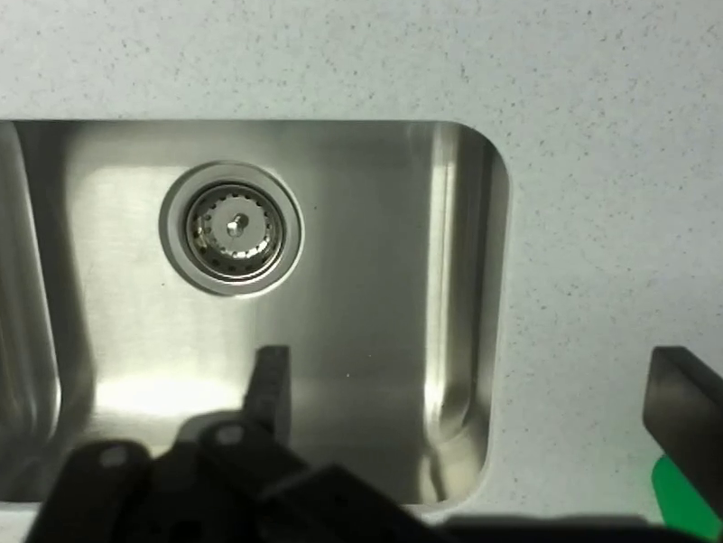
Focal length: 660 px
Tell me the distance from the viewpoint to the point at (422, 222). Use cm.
Around 54.8 cm

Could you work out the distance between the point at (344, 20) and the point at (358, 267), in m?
Around 0.244 m

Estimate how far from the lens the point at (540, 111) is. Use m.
Around 0.380 m

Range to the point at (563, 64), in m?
Around 0.373 m

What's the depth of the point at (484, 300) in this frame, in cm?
Around 51.5 cm

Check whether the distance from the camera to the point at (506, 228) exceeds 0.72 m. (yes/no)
No

